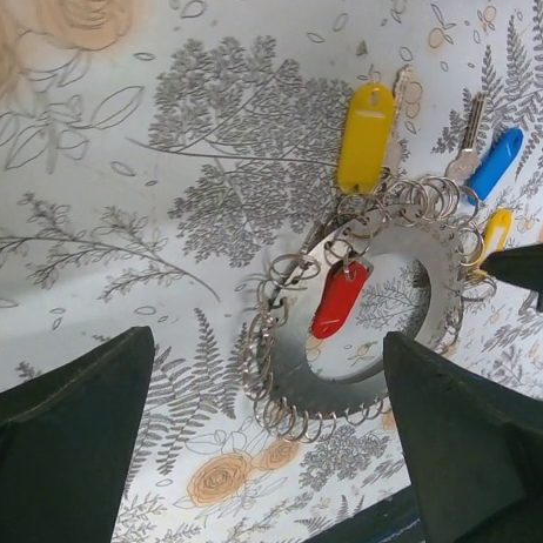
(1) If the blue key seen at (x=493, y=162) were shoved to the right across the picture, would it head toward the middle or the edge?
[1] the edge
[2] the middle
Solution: 1
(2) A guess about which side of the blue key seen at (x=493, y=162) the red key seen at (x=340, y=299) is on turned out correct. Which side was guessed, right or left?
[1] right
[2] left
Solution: 2
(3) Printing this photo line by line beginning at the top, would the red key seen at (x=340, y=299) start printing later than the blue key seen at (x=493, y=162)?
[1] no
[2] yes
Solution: 2
